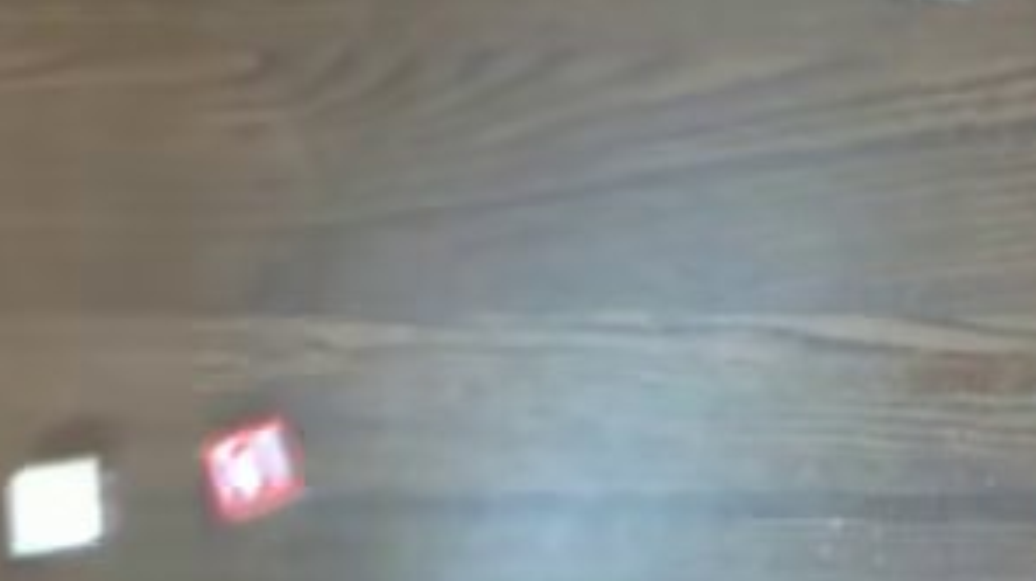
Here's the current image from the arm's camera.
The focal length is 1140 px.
- To grasp the red-marked cube located at (250, 470), what opening width is needed? No need to be exact.
- Roughly 0.03 metres.
- Work out how far the cream-white cube located at (57, 509) is from the red-marked cube located at (250, 470). No need to be exact.
- Roughly 0.07 metres.
- Estimate the camera's range to the red-marked cube located at (250, 470). No need to be exact.
- That's 0.41 metres.
